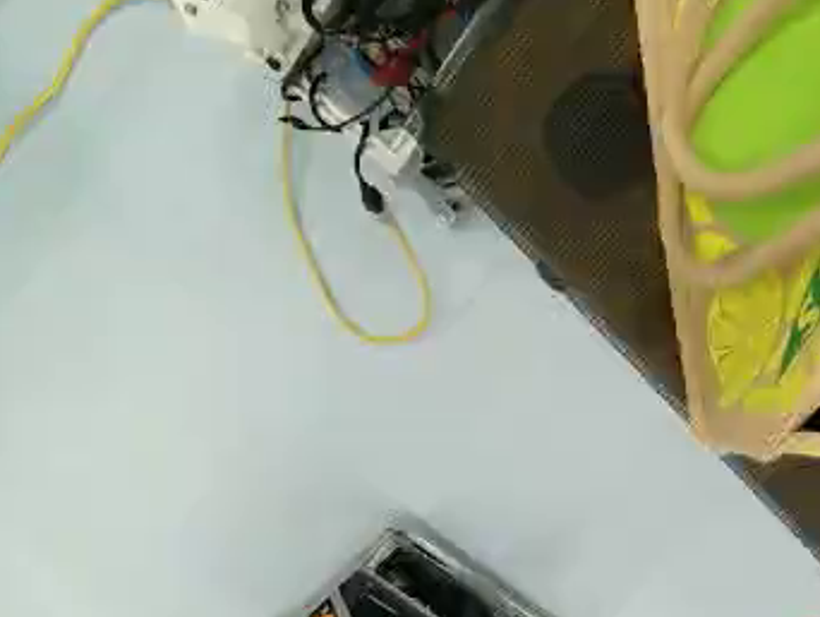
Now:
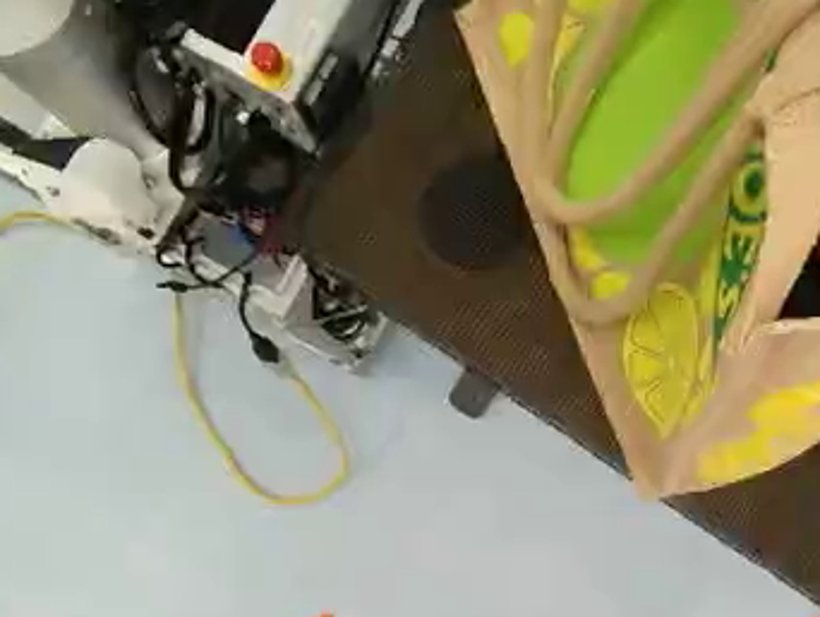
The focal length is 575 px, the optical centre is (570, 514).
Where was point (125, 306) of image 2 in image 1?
[238, 111]
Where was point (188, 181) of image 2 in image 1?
[318, 13]
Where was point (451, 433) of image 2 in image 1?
[531, 307]
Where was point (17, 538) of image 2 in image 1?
[131, 327]
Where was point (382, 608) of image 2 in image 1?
[443, 456]
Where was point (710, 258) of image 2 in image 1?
[806, 267]
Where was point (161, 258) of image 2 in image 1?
[285, 90]
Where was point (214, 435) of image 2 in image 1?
[310, 261]
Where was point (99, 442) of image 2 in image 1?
[205, 248]
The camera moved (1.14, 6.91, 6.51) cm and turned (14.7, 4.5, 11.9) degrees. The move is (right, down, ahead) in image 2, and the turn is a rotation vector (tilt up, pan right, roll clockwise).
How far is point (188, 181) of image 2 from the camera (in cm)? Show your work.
Same point in image 1: (318, 13)
Lens distortion: too large to triangulate
Estimated depth ≈ 65.2 cm
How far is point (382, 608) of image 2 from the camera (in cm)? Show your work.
Same point in image 1: (443, 456)
Lens distortion: small
Corrected for the turn = (443, 456) rotated by (-14.7, -4.5, -11.9) degrees = (399, 637)
Disparity in y = 637 − 608 = 29 px
Pixels from centre = 637 − 514 = 123 px
Depth = (focal length × move down − pixels from centre × move ahead) / disparity = (575 × 6.91 − 123 × 6.51) / 29 = (3973.25 − 800.73) / 29 = 3172.52 / 29 = 109.4 cm
